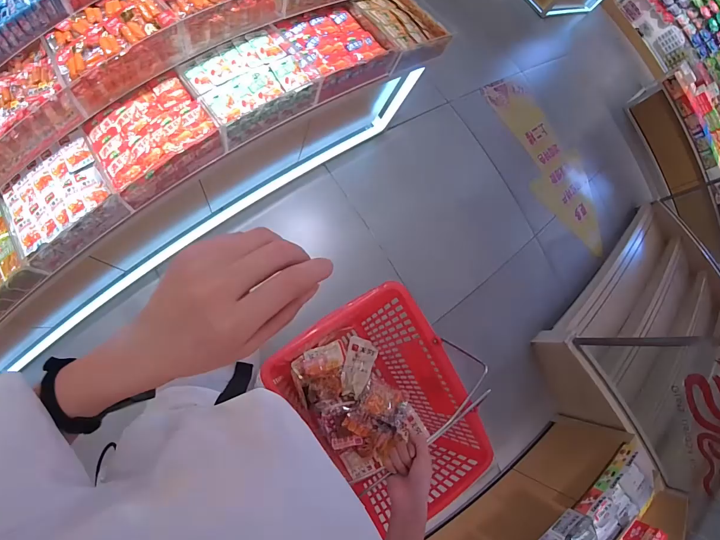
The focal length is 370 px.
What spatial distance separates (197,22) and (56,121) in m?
0.386

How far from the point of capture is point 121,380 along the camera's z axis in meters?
0.205

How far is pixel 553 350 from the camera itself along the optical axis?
1621 millimetres

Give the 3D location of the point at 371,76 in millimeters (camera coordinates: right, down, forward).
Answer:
(61, -564, 973)

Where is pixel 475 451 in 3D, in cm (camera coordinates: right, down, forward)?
(28.3, 39.6, 73.1)

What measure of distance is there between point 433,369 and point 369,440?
280 mm

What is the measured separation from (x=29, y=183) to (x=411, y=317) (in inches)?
36.35

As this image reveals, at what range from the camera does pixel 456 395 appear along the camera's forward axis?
716 millimetres

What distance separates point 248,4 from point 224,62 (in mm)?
174

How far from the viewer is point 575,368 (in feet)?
5.081

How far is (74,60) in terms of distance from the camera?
1.605ft

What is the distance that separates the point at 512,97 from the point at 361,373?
2104 mm

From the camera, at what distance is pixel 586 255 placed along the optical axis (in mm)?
2180

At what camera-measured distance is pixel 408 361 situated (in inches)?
32.33

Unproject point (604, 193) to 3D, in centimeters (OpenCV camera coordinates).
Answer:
(213.6, -66.3, 256.1)

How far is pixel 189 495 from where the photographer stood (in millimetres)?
174

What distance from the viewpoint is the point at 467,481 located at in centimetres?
69.1

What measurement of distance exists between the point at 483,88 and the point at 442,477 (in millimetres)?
2125
